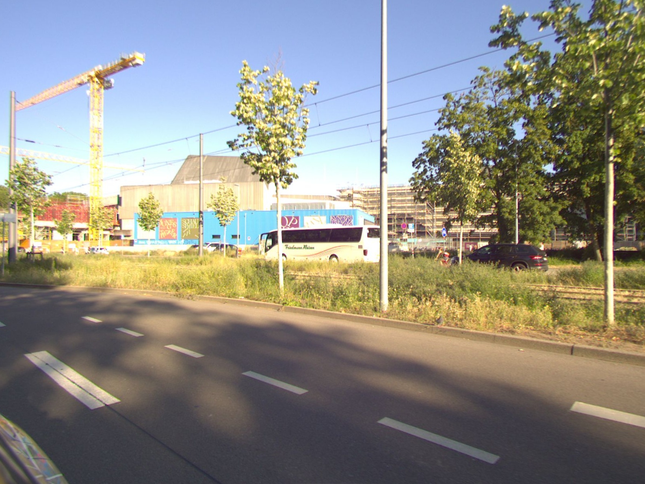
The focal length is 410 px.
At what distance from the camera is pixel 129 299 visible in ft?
38.6

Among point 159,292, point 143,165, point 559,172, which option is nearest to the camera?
point 159,292

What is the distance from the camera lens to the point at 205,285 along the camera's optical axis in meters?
11.4

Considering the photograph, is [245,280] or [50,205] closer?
[245,280]

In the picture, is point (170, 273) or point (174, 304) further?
point (170, 273)

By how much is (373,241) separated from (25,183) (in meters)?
21.8

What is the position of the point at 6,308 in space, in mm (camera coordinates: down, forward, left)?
(1622, 10549, 7873)

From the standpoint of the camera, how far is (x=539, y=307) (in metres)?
7.32

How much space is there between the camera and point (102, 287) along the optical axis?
47.1 ft

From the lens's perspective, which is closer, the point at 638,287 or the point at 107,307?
the point at 107,307

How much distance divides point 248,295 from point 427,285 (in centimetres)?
480

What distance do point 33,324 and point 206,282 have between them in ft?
13.5

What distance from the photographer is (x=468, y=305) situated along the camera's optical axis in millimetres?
7857

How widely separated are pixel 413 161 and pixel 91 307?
2589 centimetres

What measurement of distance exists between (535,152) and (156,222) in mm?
31935

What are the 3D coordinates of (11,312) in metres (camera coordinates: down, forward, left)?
(1.62, 9.94, 7.29)

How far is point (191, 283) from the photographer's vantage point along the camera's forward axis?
1191cm

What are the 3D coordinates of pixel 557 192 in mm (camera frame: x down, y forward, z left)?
(-4217, 34338, -20528)

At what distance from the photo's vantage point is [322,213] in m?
78.0

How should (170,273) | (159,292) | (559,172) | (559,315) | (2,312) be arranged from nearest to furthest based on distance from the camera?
1. (559,315)
2. (2,312)
3. (159,292)
4. (170,273)
5. (559,172)

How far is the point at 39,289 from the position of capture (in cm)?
1531

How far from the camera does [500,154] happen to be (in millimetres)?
28951

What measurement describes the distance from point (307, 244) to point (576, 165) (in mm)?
20789
